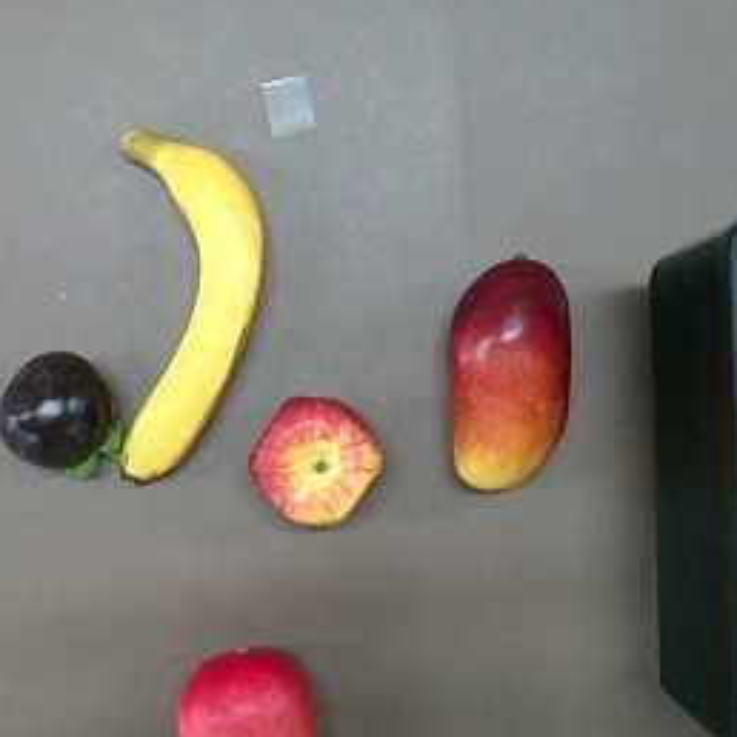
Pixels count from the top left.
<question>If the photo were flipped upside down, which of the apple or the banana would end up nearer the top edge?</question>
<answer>the apple</answer>
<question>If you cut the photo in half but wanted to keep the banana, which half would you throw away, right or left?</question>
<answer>right</answer>
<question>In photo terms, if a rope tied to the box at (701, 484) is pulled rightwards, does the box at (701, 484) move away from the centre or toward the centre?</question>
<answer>away from the centre</answer>
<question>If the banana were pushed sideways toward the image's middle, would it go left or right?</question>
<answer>right</answer>
